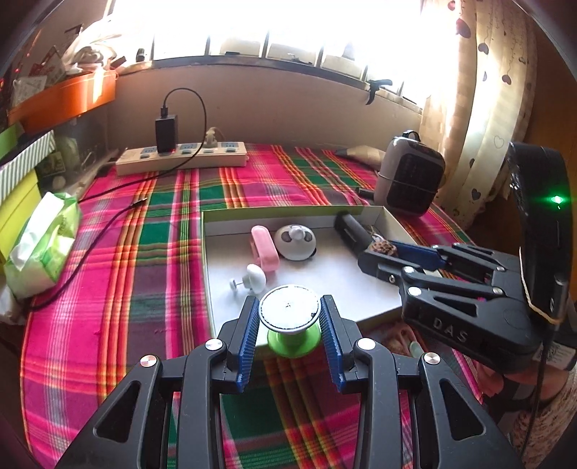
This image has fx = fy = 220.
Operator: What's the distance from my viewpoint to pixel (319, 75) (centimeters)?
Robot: Around 43.8cm.
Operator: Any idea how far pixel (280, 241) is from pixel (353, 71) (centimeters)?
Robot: Around 55.5cm.
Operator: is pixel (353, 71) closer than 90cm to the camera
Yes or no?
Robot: Yes.
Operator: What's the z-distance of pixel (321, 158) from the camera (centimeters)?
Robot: Around 50.4cm.
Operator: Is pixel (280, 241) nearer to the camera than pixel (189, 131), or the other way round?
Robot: Pixel (280, 241).
